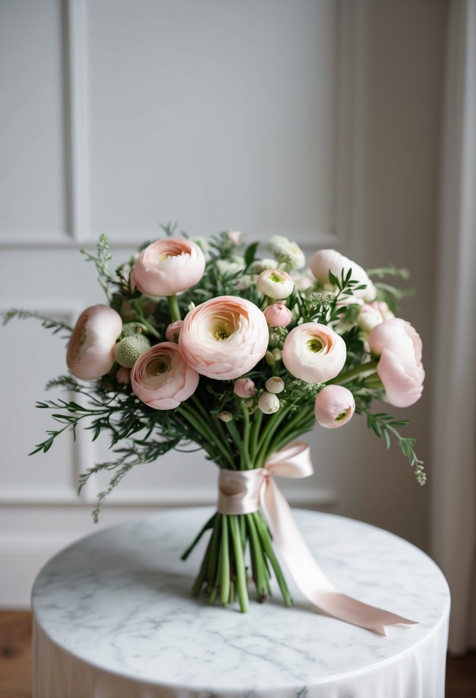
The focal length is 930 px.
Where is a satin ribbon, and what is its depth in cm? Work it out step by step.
Position in the image: (290, 537)
Edge pixels: (248, 470), (378, 633)
Size in pixels = sqrt((378 - 248)**2 + (633 - 470)**2) = 208 px
Real size ~ 17.8 cm
Distance = focal length * real size / size in pixels = 930 * 17.8 / 208 = 79.6 cm
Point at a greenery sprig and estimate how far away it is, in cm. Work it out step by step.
Position in the image: (404, 442)
Edge pixels: (369, 412), (426, 480)
Size in pixels = sqrt((426 - 369)**2 + (480 - 412)**2) = 89 px
Real size ~ 7.2 cm
Distance = focal length * real size / size in pixels = 930 * 7.2 / 89 = 75.2 cm
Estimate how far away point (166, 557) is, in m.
0.874
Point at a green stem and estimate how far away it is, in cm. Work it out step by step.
Position in the image: (239, 564)
Edge pixels: (233, 514), (245, 612)
Size in pixels = sqrt((245 - 233)**2 + (612 - 514)**2) = 99 px
Real size ~ 8.3 cm
Distance = focal length * real size / size in pixels = 930 * 8.3 / 99 = 78.0 cm
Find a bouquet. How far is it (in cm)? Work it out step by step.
Position in the image: (236, 382)
Edge pixels: (82, 249), (421, 484)
Size in pixels = sqrt((421 - 82)**2 + (484 - 249)**2) = 412 px
Real size ~ 33.0 cm
Distance = focal length * real size / size in pixels = 930 * 33.0 / 412 = 74.5 cm
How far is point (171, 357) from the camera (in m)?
0.694
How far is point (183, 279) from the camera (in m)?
0.705
